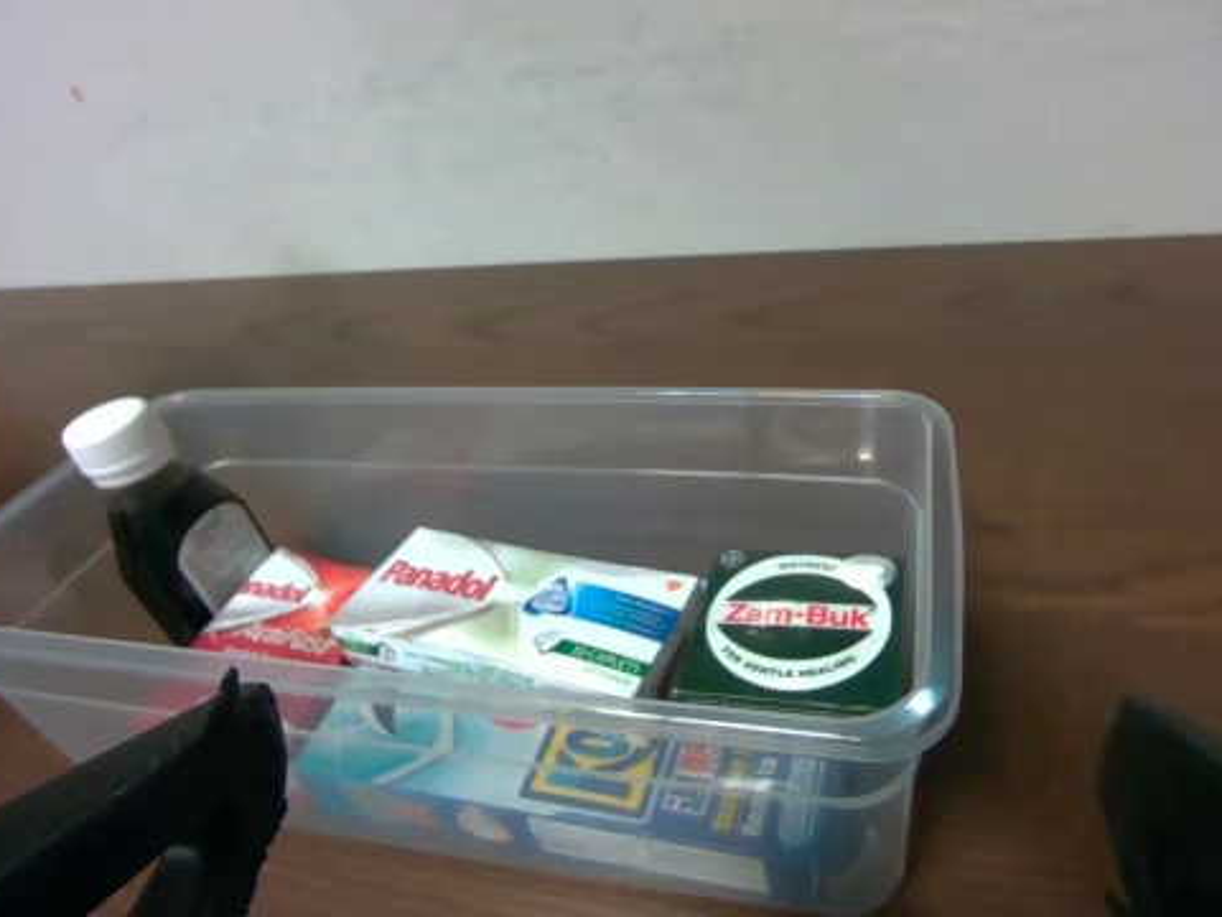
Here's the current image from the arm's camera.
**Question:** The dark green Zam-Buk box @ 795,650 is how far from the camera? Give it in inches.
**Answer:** about 9.4 inches

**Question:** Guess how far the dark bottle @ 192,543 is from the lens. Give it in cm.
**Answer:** about 31.5 centimetres

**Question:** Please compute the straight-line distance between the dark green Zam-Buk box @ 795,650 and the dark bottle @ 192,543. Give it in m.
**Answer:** about 0.235 metres

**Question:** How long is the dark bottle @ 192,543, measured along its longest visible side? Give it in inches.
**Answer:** about 3.3 inches

